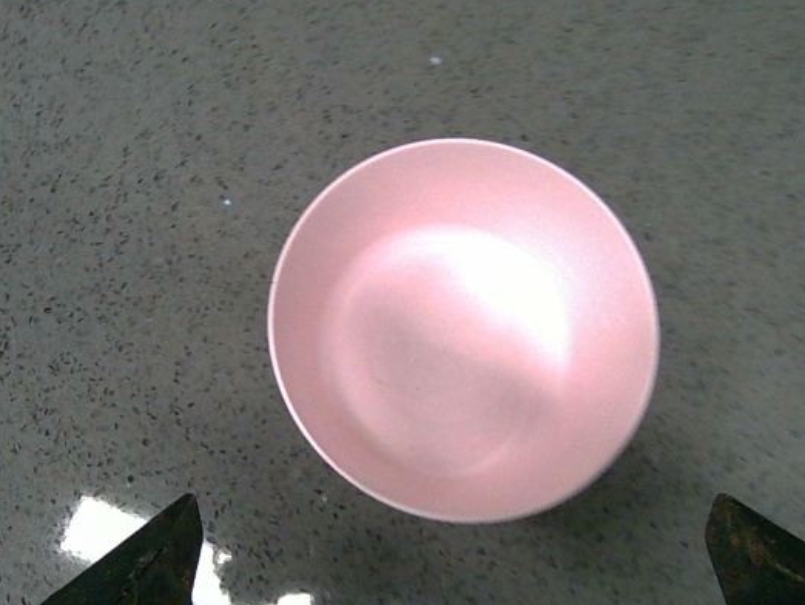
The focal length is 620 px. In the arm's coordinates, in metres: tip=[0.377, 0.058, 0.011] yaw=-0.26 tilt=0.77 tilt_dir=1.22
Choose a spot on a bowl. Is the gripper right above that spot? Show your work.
Bowl: pixel (464, 323)
Going straight down, the gripper lands at: (383, 517)
Error right in the picture ≈ 0.029 m
Error up in the picture ≈ 0.072 m
Picture right, in the arm's axes = (cos(yaw), sin(yaw)) = (cos(-0.26), sin(-0.26)) = (0.966, -0.257)
Picture up, in the arm's axes = (-sin(yaw), cos(yaw)) = (0.257, 0.966)
Move = error right · picture right + error up · picture up = 0.029 · (0.966, -0.257) + 0.072 · (0.257, 0.966) = (0.047, 0.062) m
Goal = tip + move = (0.377, 0.058) + (0.047, 0.062) = (0.424, 0.120) m
Length of the move = √(0.047² + 0.062²) = 0.078 m
Lined up (within 0.02 m)? 0.078 ≥ 0.02, so no
